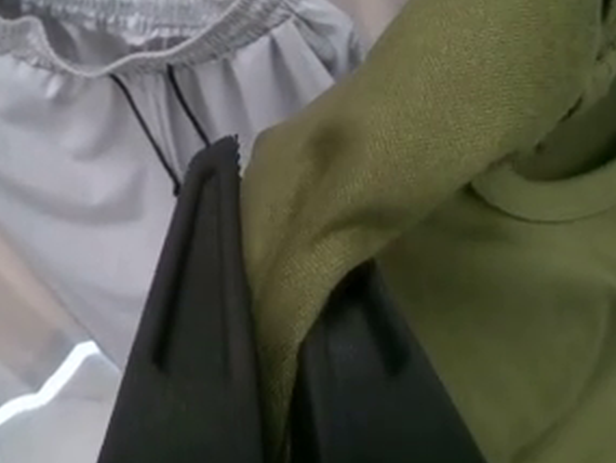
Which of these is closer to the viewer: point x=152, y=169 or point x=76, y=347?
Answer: point x=152, y=169
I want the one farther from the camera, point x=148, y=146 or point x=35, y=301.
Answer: point x=35, y=301
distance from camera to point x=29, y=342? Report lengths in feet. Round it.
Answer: ~5 feet
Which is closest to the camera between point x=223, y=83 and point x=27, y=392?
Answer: point x=223, y=83
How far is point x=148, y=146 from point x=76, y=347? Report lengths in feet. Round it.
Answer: ~4 feet
